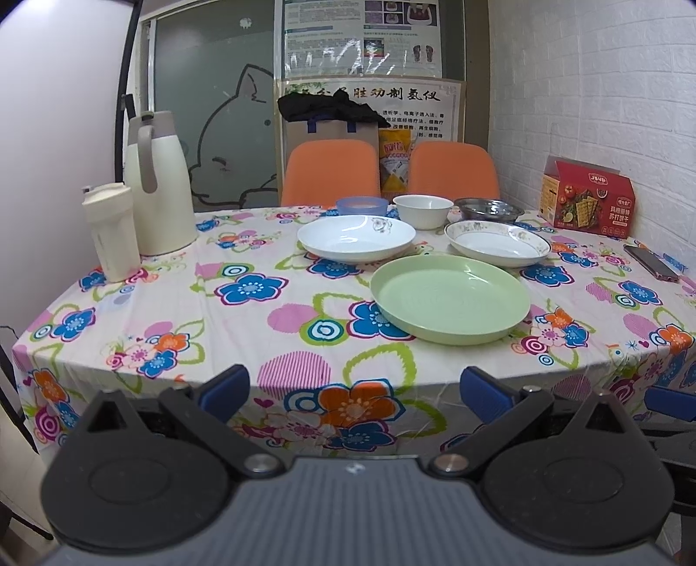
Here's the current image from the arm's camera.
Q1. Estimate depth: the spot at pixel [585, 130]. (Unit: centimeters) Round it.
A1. 72 cm

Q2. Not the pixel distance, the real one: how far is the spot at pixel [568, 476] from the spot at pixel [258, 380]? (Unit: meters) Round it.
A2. 0.24 m

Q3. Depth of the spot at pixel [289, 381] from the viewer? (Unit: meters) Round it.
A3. 0.25 m

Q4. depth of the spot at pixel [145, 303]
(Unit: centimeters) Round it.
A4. 35 cm

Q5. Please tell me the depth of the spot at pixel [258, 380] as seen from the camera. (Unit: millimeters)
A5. 248 mm

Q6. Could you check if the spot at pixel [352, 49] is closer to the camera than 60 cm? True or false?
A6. False

